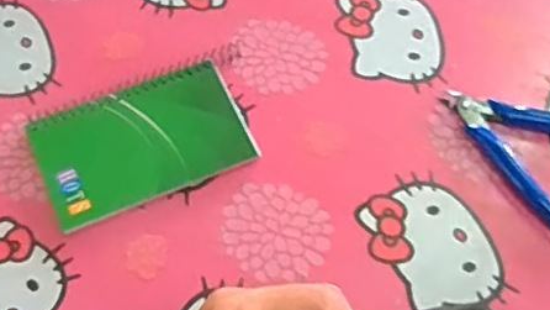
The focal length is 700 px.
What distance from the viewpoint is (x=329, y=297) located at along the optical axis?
0.276m

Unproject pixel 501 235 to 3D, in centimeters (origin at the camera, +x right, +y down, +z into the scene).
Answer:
(13.9, 4.9, 44.5)

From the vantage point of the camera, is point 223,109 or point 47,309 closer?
point 47,309

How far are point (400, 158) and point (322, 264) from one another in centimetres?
9.0

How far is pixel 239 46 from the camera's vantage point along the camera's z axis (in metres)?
0.496

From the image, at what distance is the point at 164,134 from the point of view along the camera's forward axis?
45.6 cm

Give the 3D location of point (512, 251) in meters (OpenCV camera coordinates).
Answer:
(0.144, 0.058, 0.439)

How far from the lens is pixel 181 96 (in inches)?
18.41

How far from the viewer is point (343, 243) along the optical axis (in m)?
0.435

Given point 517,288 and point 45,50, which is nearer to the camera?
point 517,288

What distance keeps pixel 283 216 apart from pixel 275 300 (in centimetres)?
16.7

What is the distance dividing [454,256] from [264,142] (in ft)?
0.449

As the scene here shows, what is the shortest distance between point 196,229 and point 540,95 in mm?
253

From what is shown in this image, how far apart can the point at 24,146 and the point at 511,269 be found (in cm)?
31.3

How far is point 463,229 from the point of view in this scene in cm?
44.4

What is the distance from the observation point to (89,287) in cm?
41.1

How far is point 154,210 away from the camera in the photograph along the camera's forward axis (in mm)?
435

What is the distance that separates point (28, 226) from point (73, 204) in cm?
3.0

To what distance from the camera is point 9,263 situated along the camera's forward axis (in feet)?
1.355

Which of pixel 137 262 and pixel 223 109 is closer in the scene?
pixel 137 262

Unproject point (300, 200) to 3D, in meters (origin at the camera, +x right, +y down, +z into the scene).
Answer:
(0.016, 0.029, 0.445)
